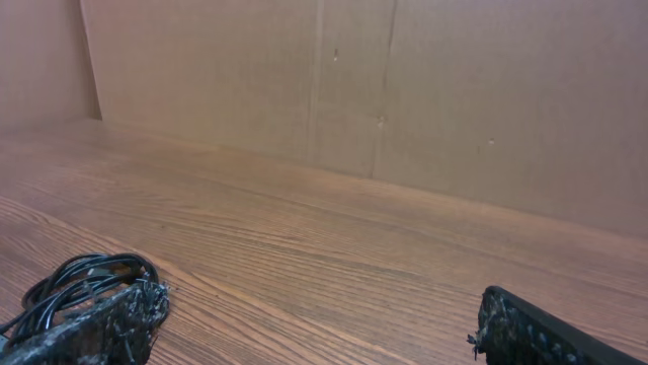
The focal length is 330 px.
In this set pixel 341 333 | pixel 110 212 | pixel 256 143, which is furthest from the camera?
pixel 256 143

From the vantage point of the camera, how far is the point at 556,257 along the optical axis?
1.459 feet

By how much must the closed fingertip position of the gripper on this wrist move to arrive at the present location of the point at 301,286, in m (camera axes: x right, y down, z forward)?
(-0.022, 0.084, 0.276)

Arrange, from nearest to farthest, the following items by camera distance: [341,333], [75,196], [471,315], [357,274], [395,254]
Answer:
[341,333], [471,315], [357,274], [395,254], [75,196]

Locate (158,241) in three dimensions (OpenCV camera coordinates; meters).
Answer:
(-0.216, 0.081, 0.434)

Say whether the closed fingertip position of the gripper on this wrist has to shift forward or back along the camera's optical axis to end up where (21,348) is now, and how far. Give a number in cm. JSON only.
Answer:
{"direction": "back", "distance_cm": 3.7}

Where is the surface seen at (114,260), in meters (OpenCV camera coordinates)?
(-0.229, 0.088, 0.362)

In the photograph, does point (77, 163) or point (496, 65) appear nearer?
point (496, 65)

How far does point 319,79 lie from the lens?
0.640 m

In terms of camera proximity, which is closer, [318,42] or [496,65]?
[496,65]

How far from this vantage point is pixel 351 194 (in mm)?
590

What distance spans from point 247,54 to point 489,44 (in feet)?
1.500

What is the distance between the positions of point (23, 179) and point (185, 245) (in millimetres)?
391

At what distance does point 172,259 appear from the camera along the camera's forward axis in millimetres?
403

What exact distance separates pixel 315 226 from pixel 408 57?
1.079 ft

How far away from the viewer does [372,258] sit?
425mm

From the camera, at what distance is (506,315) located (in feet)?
0.268

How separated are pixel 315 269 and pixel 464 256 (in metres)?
0.201

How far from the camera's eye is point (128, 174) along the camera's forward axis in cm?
62.1

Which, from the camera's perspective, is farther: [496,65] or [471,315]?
[496,65]

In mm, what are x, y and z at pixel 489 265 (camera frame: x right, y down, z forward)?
(218, 109, 423)

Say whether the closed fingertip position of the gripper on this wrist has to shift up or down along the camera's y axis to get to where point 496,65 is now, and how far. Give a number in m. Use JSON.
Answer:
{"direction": "up", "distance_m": 0.216}

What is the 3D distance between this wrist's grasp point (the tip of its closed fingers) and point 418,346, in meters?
0.259

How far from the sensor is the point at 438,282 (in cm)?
38.8

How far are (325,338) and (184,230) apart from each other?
258 mm

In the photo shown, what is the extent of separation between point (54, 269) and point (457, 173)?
1.978ft

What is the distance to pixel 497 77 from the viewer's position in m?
0.517
